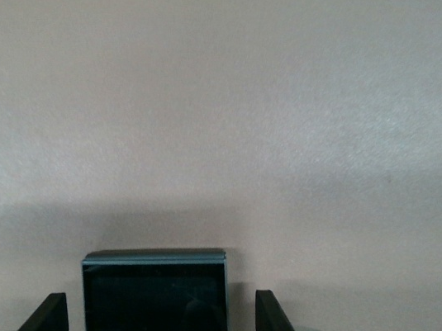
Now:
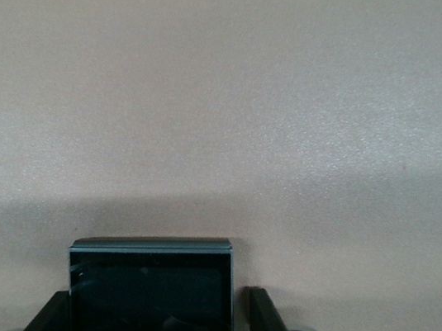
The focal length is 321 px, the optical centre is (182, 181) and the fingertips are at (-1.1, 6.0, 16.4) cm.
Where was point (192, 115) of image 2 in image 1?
[192, 123]
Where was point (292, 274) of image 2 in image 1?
[290, 269]
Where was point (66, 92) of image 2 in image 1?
[79, 119]
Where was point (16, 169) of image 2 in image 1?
[37, 190]
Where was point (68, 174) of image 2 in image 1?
[83, 193]
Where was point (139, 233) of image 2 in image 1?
[143, 243]
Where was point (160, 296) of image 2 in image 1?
[163, 302]
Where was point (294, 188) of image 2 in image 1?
[289, 187]
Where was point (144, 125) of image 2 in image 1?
[148, 136]
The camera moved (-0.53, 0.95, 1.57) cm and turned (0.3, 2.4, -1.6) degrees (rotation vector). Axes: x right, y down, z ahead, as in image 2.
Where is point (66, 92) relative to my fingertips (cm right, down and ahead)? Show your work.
Match in image 1: (79, 119)
Lens distortion: small
Corrected for the turn = (79, 119) rotated by (-0.3, -2.4, 1.6) degrees = (66, 117)
Shift in y = 117 - 92 = 25 px
Pixels from centre = 117 - 181 = -64 px
Depth = (focal length * move down - pixels from centre * move ahead) / shift = (321 * 0.95 - (-64) * 1.57) / 25 = (304.95 - (-100.48)) / 25 = 405.43 / 25 = 16.2 cm
Right of the camera = (x - centre x) * depth / focal length = (66 - 182) * 16.2 / 321 = -5.9 cm
Down from the camera = (y - centre y) * depth / focal length = (92 - 181) * 16.2 / 321 = -4.5 cm
From the fingertips = (right, down, depth) - fingertips = (-5.9, -4.5, 16.2) - (-1.1, 6.0, 16.4) = (-4.8, -10.5, -0.2) cm
Between the fingers? no
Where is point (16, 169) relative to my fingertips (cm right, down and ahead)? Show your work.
Match in image 1: (37, 190)
Lens distortion: small
Corrected for the turn = (37, 190) rotated by (-0.3, -2.4, 1.6) degrees = (20, 188)
Shift in y = 188 - 169 = 19 px
Pixels from centre = 188 - 181 = 7 px
Depth = (focal length * move down - pixels from centre * move ahead) / shift = (321 * 0.95 - 7 * 1.57) / 19 = (304.95 - 10.99) / 19 = 293.96 / 19 = 15.5 cm
Right of the camera = (x - centre x) * depth / focal length = (16 - 182) * 15.5 / 321 = -8.0 cm
Down from the camera = (y - centre y) * depth / focal length = (169 - 181) * 15.5 / 321 = -0.6 cm
From the fingertips = (right, down, depth) - fingertips = (-8.0, -0.6, 15.5) - (-1.1, 6.0, 16.4) = (-6.9, -6.6, -0.9) cm
Between the fingers? no
